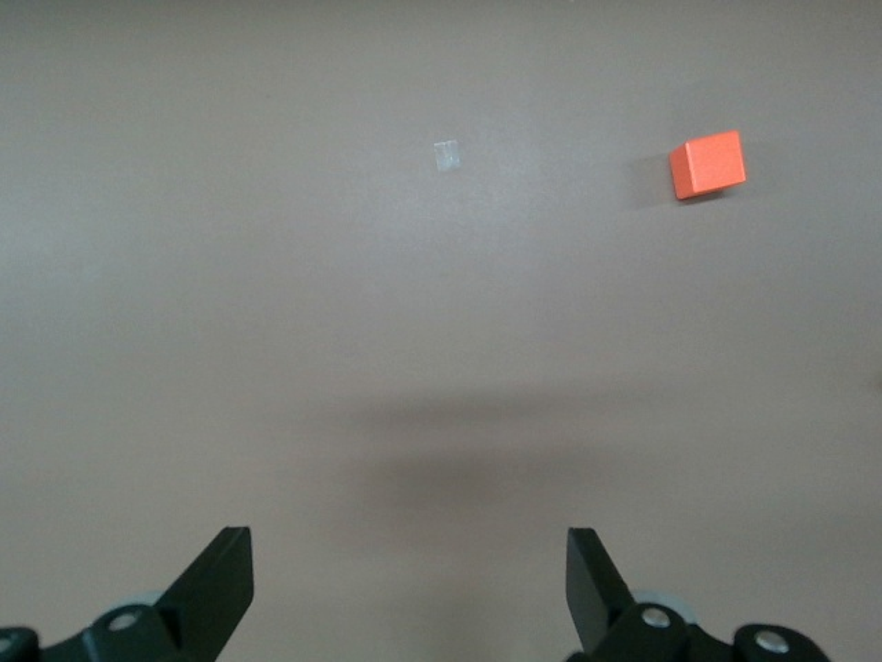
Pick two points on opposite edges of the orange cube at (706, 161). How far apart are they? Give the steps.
Actual size ≈ 5.2 cm
Opposite edges: (701, 136), (713, 190)
Apparent size = √((713 − 701)² + (190 − 136)²) = 55 px
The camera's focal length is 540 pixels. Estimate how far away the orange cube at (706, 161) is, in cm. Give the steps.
Depth = focal length × actual size ÷ apparent size = 540 × 5.2 ÷ 55 = 51.1 cm
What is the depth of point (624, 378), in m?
0.57
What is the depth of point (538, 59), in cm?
54.1
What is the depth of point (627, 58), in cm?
53.4
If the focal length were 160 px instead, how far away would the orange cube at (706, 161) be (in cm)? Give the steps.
Depth = focal length × actual size ÷ apparent size = 160 × 5.2 ÷ 55 = 15.1 cm
